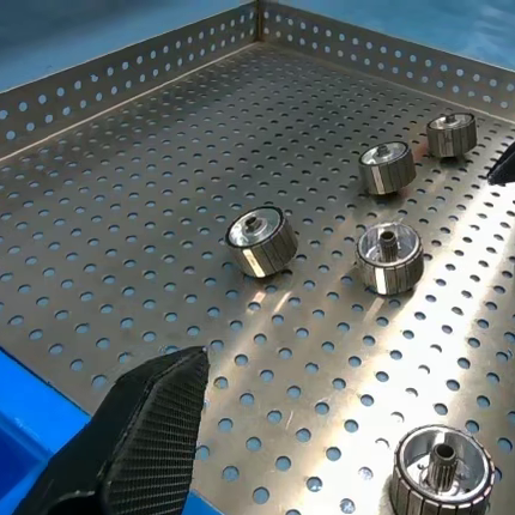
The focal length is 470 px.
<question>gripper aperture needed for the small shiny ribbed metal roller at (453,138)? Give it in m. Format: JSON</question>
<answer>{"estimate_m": 0.035}</answer>
